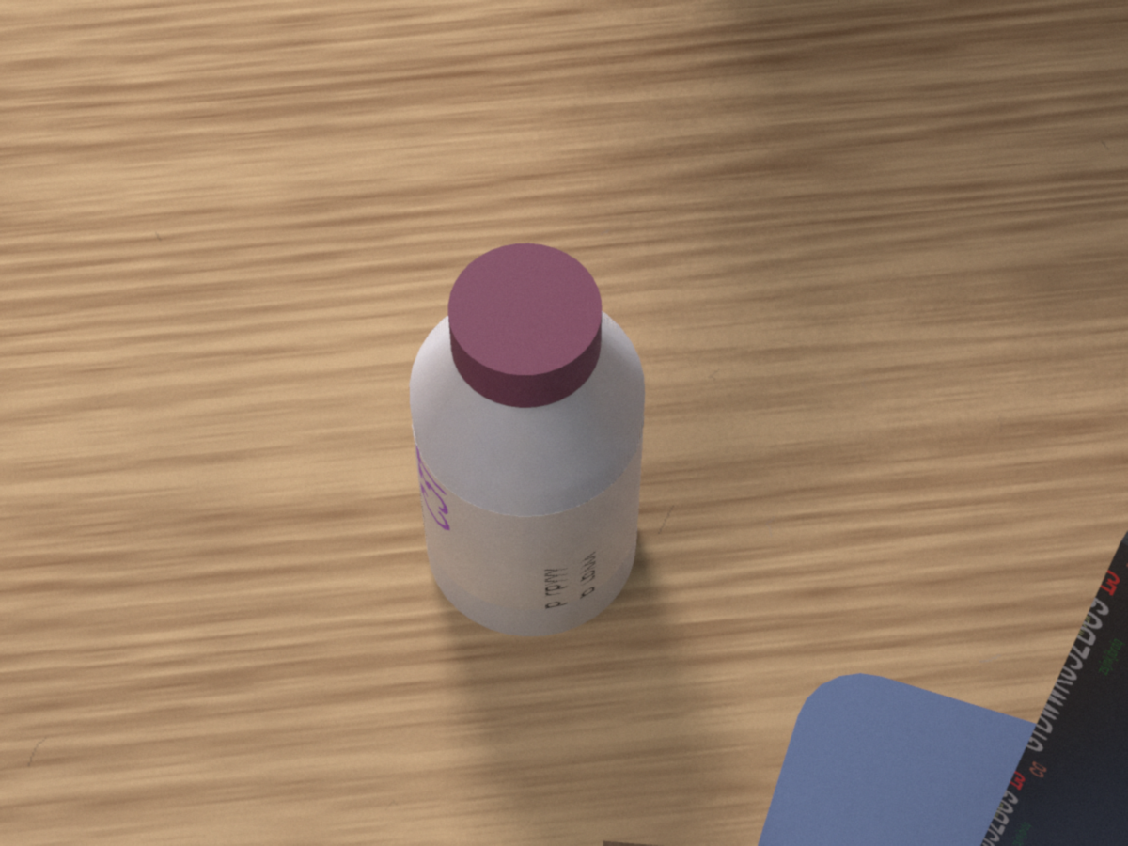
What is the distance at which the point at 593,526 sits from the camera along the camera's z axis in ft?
1.68

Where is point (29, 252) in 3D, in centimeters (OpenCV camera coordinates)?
(-13.2, -4.2, 60.3)

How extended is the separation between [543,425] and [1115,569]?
0.541 ft

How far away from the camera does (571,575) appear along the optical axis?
1.735 ft

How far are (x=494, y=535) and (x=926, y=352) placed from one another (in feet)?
0.45

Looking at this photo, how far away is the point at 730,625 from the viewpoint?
0.56 metres

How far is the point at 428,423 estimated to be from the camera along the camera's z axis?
49.4 cm

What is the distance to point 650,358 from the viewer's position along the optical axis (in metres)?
0.59

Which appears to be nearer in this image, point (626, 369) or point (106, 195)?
point (626, 369)

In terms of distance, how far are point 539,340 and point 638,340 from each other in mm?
122

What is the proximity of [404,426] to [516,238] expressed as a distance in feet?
0.19

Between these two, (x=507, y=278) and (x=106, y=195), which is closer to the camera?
(x=507, y=278)

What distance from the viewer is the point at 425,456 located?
0.50 m

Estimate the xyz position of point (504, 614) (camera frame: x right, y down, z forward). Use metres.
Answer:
(-0.013, 0.043, 0.544)

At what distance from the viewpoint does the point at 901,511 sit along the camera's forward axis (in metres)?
0.57

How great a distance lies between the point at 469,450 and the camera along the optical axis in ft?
1.60

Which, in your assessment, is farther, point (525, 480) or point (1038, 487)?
point (1038, 487)

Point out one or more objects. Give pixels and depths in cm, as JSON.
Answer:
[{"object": "bottle", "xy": [528, 444], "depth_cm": 48.4}]
